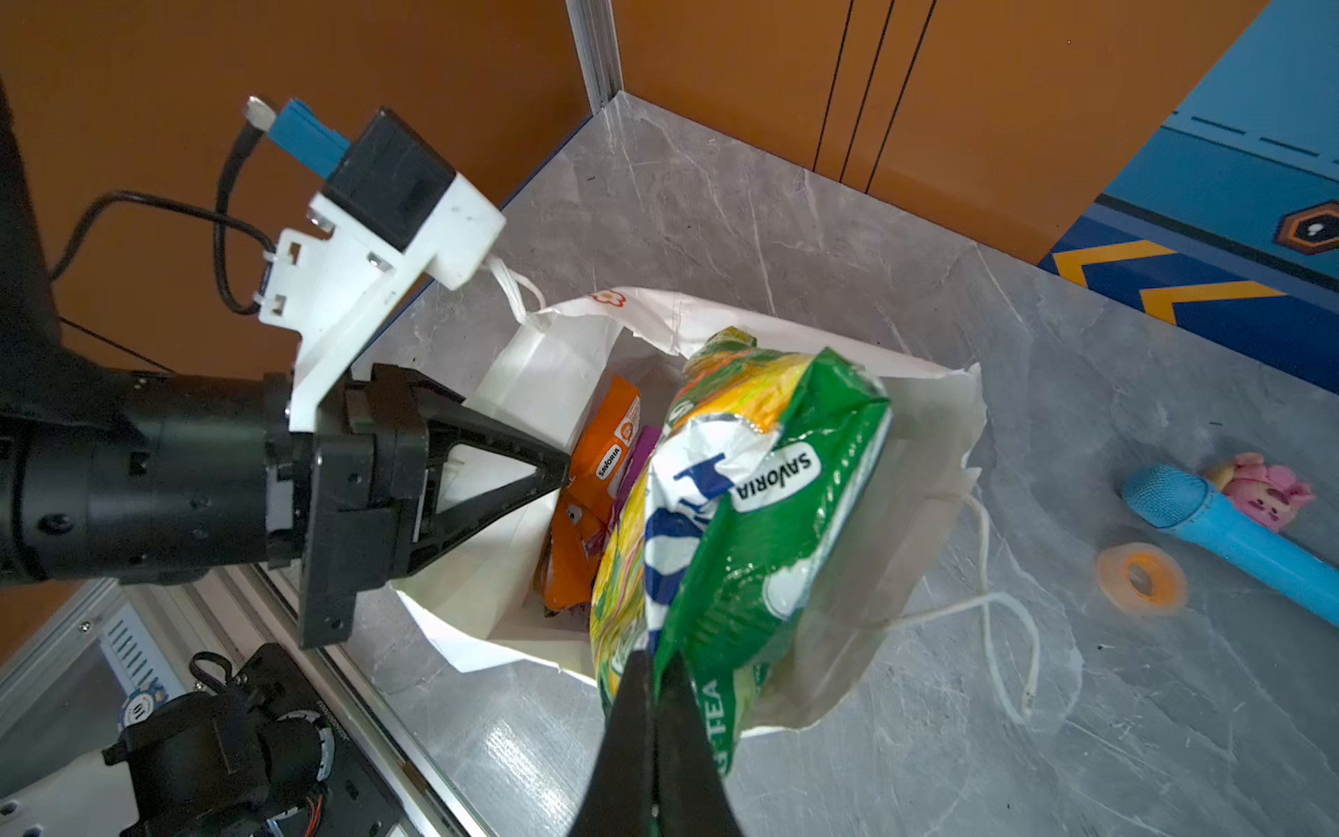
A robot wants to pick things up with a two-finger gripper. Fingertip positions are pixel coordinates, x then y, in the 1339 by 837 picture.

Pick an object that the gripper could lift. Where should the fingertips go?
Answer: [[1114, 532], [1163, 631]]

